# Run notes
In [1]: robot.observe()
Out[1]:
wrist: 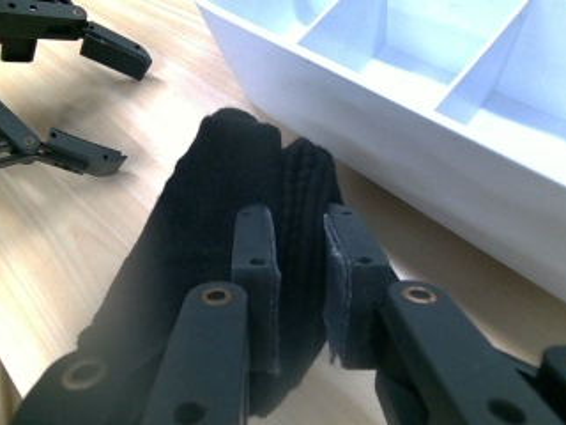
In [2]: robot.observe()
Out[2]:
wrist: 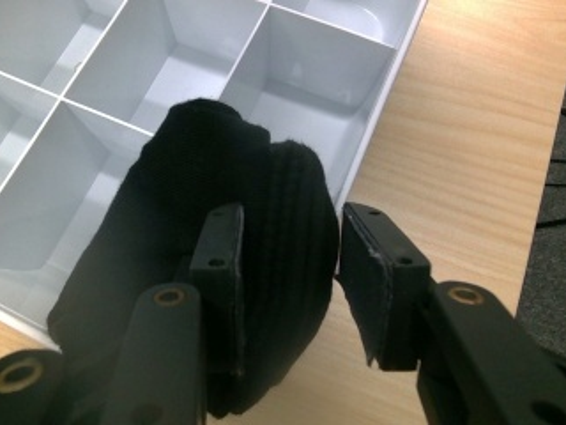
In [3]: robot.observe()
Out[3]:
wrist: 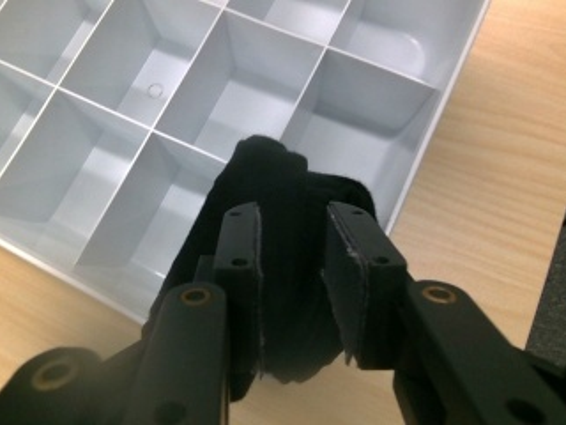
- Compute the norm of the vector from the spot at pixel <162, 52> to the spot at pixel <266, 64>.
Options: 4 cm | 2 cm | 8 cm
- 8 cm
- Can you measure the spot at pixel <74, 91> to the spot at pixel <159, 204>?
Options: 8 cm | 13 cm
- 8 cm
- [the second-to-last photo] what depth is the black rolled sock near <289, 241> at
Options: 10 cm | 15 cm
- 10 cm
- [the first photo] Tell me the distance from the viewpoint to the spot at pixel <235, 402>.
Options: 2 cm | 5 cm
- 5 cm
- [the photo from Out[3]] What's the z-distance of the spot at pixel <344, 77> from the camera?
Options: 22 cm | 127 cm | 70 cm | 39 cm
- 22 cm
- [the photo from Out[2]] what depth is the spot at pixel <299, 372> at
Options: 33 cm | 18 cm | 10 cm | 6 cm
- 18 cm
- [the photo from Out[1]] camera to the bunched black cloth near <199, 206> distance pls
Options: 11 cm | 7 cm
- 11 cm
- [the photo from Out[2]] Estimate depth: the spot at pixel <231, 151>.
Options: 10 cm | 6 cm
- 10 cm
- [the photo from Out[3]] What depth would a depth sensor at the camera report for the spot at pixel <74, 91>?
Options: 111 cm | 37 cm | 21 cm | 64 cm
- 21 cm
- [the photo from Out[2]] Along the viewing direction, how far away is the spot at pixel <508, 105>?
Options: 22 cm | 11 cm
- 22 cm
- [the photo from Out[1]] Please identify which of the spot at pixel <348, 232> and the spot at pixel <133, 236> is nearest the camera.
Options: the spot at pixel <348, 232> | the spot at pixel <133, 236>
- the spot at pixel <348, 232>
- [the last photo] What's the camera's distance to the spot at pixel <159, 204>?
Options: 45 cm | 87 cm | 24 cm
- 24 cm
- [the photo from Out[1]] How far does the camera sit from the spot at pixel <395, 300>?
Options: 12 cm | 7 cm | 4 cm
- 7 cm
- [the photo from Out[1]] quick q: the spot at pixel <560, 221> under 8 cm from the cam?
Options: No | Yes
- No
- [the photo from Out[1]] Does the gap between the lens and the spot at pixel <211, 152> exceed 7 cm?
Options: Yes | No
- Yes
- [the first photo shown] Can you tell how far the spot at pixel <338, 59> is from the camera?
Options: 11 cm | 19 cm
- 19 cm
